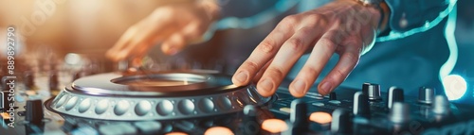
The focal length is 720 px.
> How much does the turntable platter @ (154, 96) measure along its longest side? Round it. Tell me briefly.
The span of the turntable platter @ (154, 96) along its longest direction is 20 centimetres.
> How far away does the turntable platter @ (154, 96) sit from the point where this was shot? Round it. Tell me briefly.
The turntable platter @ (154, 96) has a depth from the camera of 60 centimetres.
